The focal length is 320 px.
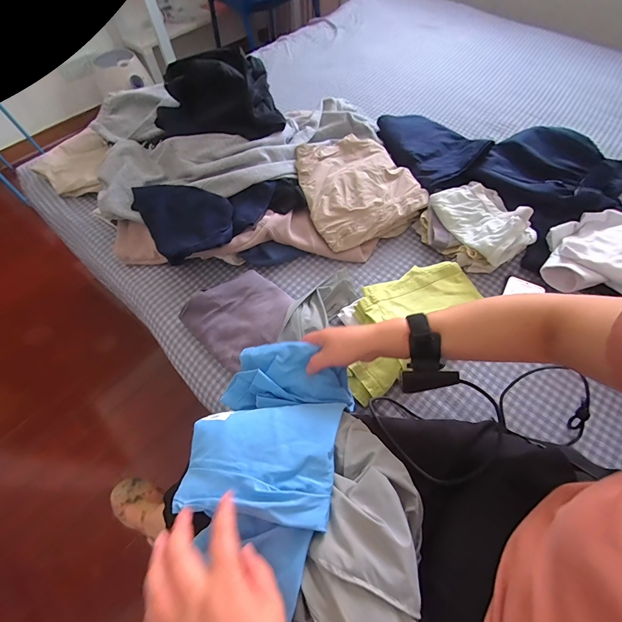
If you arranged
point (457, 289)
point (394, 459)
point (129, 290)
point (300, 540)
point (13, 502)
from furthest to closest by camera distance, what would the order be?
1. point (13, 502)
2. point (129, 290)
3. point (457, 289)
4. point (394, 459)
5. point (300, 540)

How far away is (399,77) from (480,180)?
2.604 feet

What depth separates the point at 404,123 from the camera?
84.0cm

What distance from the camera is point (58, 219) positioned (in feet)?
2.77

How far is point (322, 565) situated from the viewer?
0.30 metres

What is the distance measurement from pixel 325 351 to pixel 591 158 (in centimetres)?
70.9

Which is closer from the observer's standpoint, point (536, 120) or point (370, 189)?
point (370, 189)

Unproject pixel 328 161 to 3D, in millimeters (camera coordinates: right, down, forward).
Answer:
(43, -366, 774)

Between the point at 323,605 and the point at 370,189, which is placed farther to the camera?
the point at 370,189

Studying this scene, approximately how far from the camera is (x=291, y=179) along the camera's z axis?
2.382 feet

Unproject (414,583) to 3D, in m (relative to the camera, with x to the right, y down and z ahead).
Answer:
(0.091, 0.239, 0.278)

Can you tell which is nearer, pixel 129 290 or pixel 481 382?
pixel 481 382

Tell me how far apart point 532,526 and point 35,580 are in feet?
7.36

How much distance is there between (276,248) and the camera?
2.324ft

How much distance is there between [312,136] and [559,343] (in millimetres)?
742

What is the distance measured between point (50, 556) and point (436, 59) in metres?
2.83

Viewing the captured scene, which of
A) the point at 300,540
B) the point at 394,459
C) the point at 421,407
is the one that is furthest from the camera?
the point at 421,407

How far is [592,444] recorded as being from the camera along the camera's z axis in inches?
20.27

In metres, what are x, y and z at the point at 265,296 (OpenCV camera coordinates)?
(-0.092, -0.030, 0.640)

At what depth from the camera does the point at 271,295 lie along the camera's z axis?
640 millimetres

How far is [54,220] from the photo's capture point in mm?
860

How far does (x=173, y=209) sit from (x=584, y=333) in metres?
0.70

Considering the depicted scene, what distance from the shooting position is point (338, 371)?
0.45 metres
